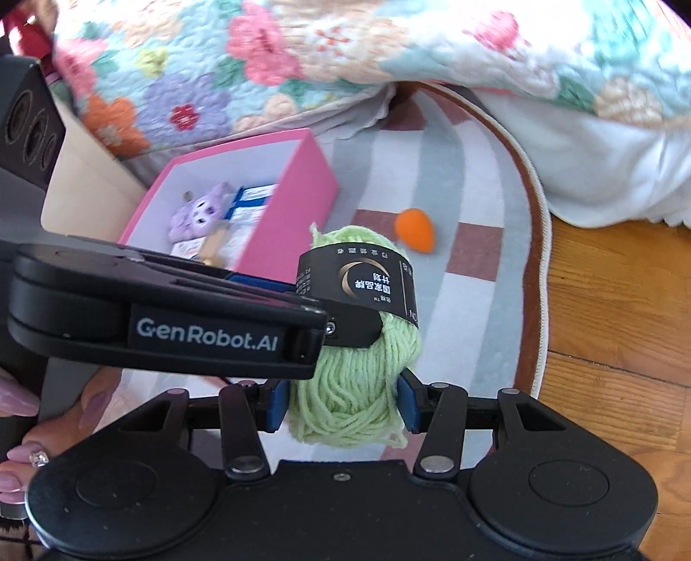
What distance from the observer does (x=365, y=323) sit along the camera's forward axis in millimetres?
127

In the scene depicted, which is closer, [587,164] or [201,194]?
[587,164]

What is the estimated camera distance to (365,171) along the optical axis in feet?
1.336

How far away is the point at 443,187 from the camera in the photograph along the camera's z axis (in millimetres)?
355

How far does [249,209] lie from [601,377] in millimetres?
479

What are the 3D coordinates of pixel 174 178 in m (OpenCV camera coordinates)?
(-0.276, -0.198, 0.456)

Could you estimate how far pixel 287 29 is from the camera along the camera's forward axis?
0.240 metres

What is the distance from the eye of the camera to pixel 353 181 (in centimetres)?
41.2

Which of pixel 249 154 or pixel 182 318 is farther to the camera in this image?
pixel 249 154

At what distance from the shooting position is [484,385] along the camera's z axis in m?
0.257

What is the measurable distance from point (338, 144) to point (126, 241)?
0.345 m

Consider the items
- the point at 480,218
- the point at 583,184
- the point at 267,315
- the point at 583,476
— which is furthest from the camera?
the point at 480,218

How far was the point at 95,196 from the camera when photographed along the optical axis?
1.195ft

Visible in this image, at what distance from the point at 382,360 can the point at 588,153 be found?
275 mm

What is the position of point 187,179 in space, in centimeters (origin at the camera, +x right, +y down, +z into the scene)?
(-26.3, -20.3, 48.0)

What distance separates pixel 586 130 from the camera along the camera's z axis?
0.616 feet

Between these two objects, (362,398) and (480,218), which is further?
(480,218)

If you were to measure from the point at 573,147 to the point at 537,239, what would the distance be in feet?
0.339

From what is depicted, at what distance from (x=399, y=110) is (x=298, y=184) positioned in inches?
8.00

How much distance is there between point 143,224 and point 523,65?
514 millimetres

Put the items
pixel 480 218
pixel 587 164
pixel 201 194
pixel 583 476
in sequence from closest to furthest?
1. pixel 583 476
2. pixel 587 164
3. pixel 480 218
4. pixel 201 194

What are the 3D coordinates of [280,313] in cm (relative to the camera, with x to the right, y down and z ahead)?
(-1.5, 0.4, 8.0)

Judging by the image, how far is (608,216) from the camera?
0.816 ft
